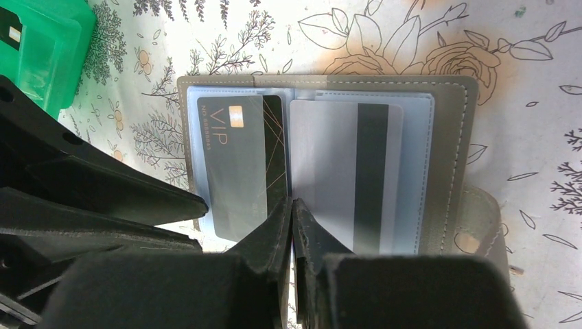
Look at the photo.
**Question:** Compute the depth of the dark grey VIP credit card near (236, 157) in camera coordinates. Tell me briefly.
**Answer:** Around 16.1 centimeters.

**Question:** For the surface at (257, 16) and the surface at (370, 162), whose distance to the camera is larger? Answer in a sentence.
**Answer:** The surface at (257, 16) is the more distant one.

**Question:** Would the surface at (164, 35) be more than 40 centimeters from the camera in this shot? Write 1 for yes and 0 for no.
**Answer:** 0

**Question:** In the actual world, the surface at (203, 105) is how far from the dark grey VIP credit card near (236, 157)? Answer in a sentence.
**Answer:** That's roughly 3.4 centimeters.

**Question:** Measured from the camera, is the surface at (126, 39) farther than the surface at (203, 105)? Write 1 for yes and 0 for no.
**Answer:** 1

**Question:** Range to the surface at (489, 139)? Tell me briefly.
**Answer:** Approximately 11.0 centimeters.

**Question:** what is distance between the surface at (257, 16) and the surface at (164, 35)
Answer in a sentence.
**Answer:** That's roughly 7.4 centimeters.

